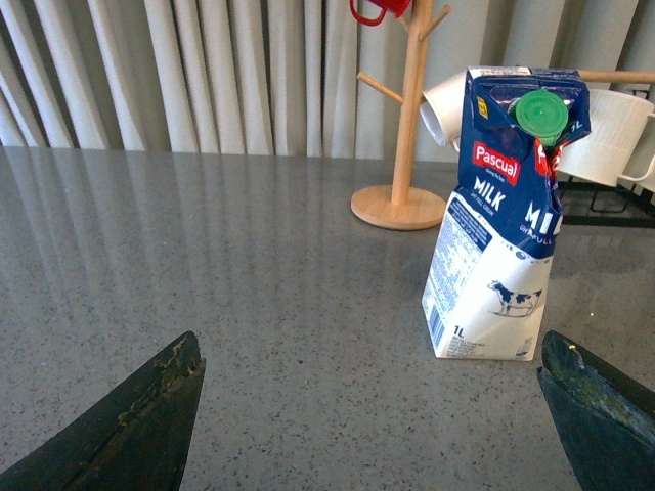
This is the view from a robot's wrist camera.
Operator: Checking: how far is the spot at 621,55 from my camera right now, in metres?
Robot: approximately 0.649 metres
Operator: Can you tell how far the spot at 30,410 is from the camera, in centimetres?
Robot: approximately 25.0 centimetres
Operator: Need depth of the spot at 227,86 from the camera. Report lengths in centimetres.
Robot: approximately 67.5 centimetres
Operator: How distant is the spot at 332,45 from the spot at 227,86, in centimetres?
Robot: approximately 18.4 centimetres
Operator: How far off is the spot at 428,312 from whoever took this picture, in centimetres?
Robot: approximately 34.3 centimetres
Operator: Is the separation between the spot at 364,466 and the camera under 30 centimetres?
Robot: yep
